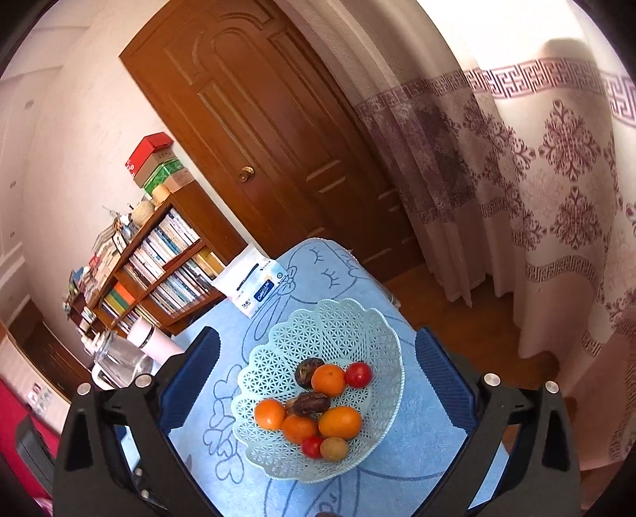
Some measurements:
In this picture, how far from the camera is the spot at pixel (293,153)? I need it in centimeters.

The depth is 104.3 centimeters.

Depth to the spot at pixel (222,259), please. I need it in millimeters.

Depth: 1082 millimeters.

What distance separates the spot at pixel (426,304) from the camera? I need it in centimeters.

Its depth is about 106.1 centimeters.

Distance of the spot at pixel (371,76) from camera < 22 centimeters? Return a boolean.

false

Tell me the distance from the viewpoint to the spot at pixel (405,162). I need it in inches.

It's roughly 26.5 inches from the lens.

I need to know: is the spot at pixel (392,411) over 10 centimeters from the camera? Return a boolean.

true

